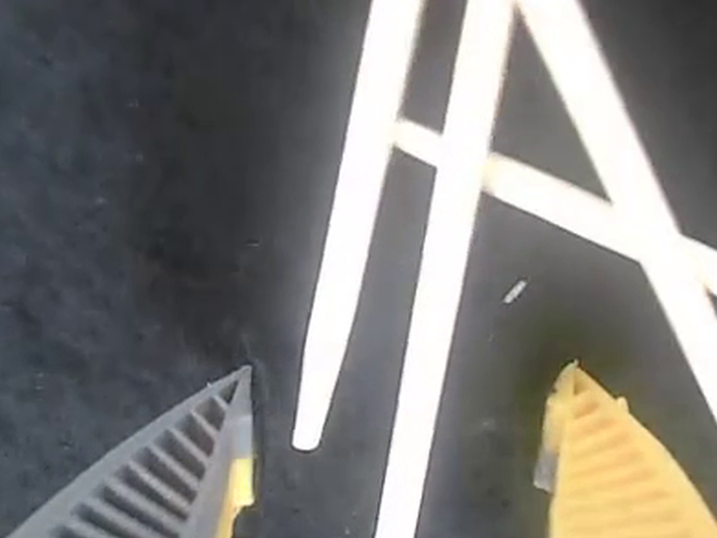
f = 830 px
Looking through the camera, the surface at (92, 173) is about 12.0 cm away.
Relative to the camera, the surface at (164, 300) sits at a depth of 12.6 cm.
In the depth comparison of the surface at (345, 384) and the surface at (129, 520), the closer one is the surface at (129, 520).
The camera is separated from the surface at (299, 280) by 12.4 cm.
distance from the surface at (30, 336) to the surface at (299, 280) is roughly 4.4 cm
The real-world distance between the surface at (345, 384) and the surface at (92, 173) is approximately 4.9 cm.
The z-distance from the camera to the surface at (30, 336) is 13.0 cm.
The photo places the surface at (286, 120) at a depth of 11.6 cm.
